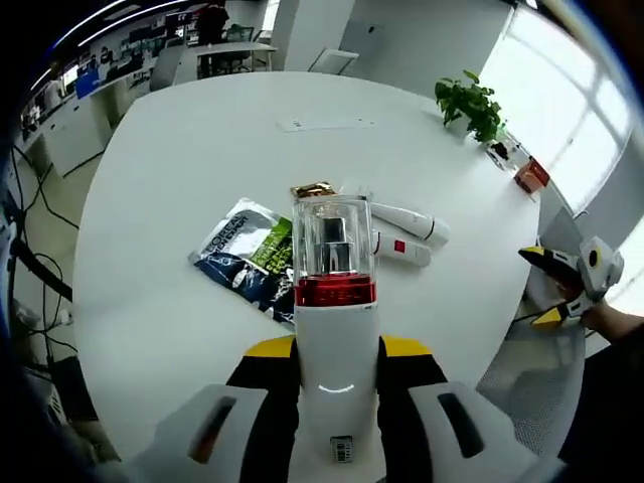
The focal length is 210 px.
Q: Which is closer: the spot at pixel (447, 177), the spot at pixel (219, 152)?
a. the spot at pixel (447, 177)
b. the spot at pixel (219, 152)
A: b.
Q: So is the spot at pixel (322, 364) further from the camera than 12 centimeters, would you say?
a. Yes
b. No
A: b.
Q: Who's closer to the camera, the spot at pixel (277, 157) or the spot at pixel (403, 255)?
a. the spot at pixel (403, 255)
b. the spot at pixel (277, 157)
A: a.
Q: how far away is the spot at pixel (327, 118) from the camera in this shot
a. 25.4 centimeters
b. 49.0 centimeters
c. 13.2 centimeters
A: b.
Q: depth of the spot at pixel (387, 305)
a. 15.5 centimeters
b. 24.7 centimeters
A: b.
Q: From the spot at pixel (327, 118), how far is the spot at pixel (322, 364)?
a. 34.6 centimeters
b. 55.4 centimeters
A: b.
